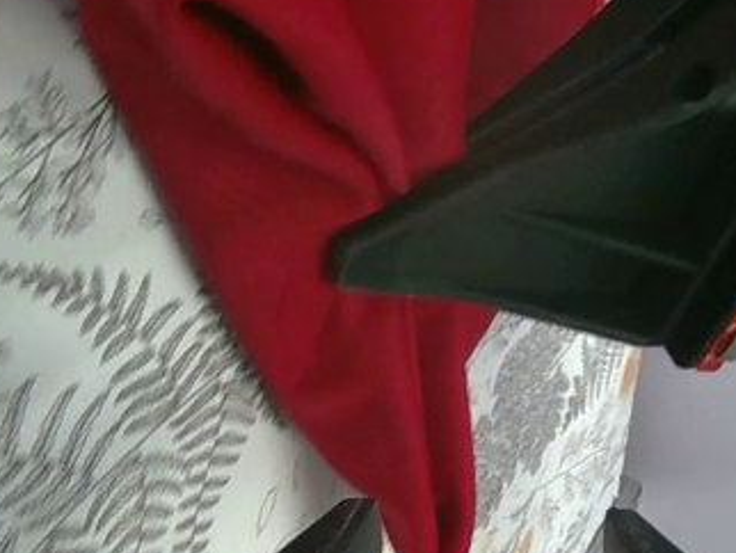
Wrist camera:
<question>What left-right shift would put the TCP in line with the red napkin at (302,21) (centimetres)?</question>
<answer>Something like 2.9 cm left.</answer>
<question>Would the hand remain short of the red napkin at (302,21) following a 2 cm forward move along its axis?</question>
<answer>yes</answer>
